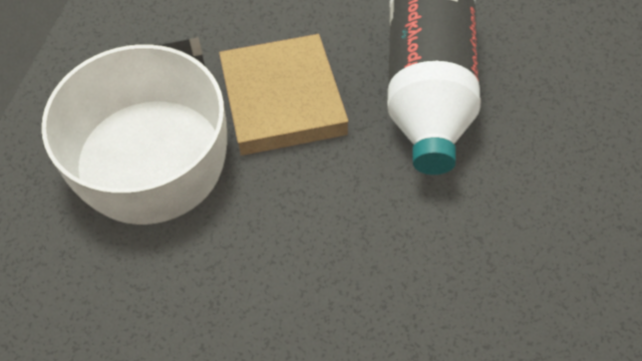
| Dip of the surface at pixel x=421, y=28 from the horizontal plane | 21 degrees |
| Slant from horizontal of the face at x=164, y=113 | 0 degrees |
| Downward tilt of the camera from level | 59 degrees |
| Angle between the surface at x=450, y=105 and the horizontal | 39 degrees |
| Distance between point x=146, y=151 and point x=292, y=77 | 0.128m |
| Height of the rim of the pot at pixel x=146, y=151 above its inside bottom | 0.057m |
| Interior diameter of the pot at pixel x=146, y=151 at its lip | 0.120m |
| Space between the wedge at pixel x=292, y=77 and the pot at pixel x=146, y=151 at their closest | 0.008m |
